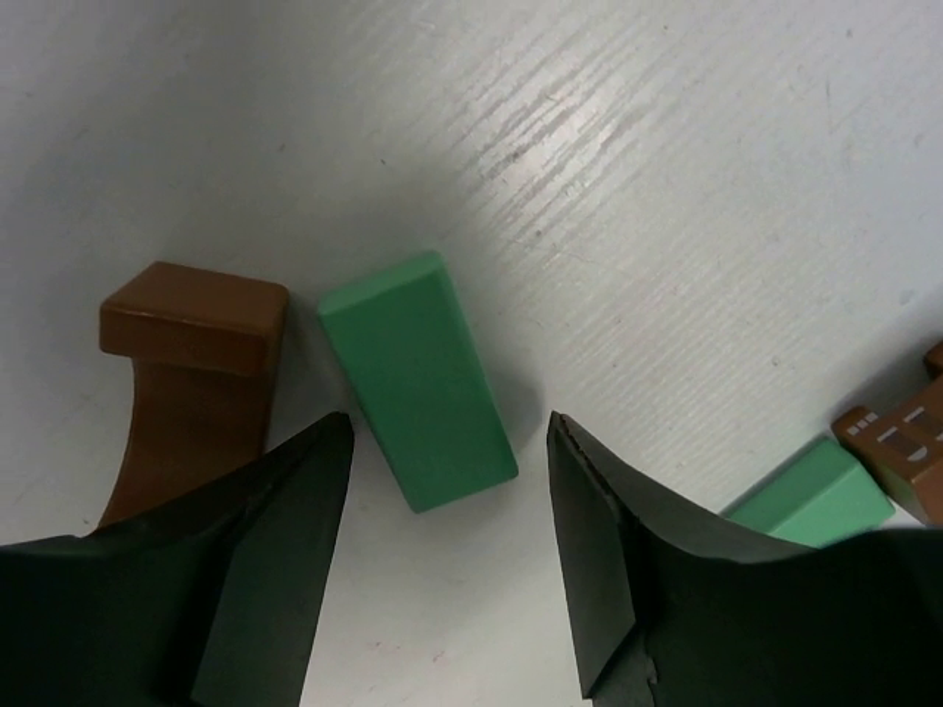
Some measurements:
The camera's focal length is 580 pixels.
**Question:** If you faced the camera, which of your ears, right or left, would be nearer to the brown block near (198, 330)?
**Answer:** Right

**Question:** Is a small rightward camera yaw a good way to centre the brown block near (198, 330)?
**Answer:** No

